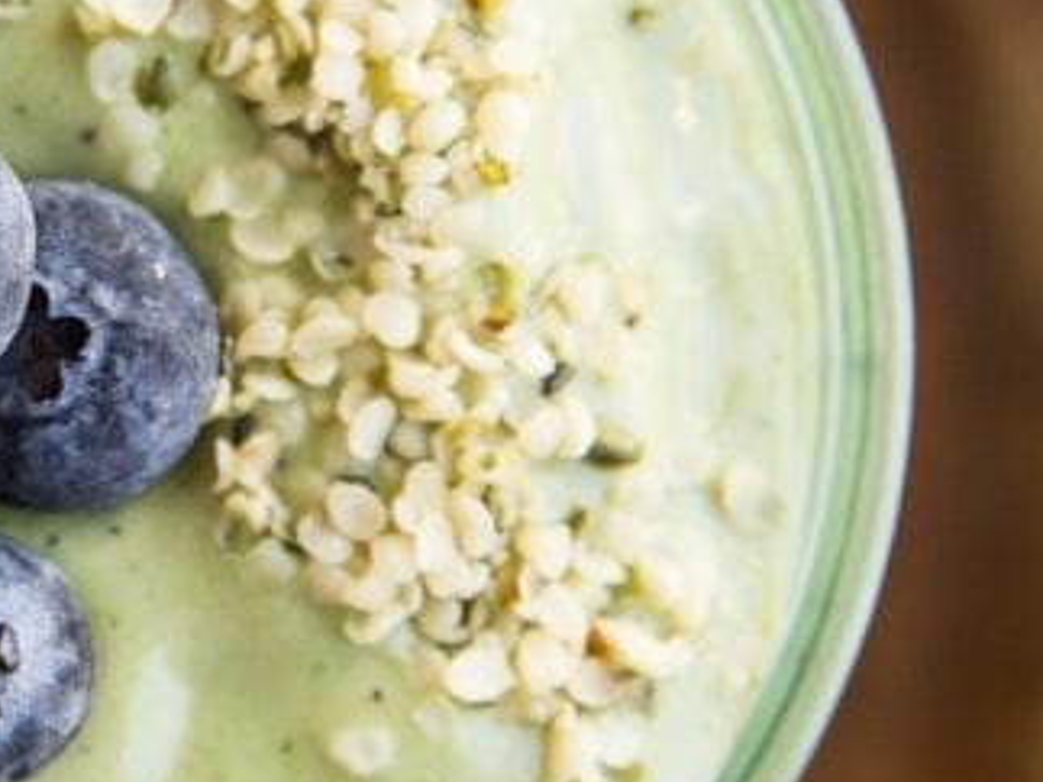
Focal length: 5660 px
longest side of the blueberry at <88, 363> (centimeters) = 1.6
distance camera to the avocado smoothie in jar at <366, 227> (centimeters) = 28.3
